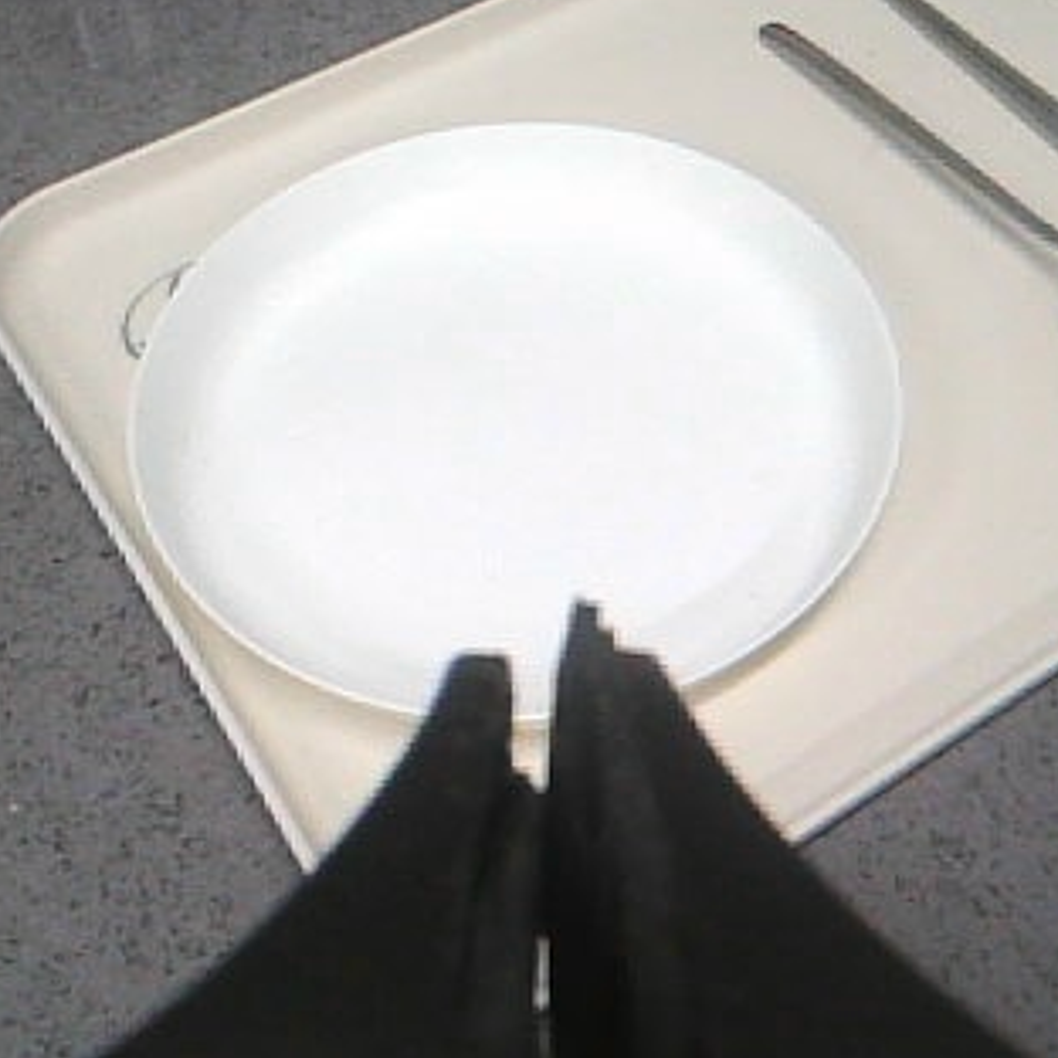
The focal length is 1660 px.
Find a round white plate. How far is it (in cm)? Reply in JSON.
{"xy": [503, 374], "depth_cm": 42.0}
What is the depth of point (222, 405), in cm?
41.4
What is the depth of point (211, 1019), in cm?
7.2
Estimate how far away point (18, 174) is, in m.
0.484
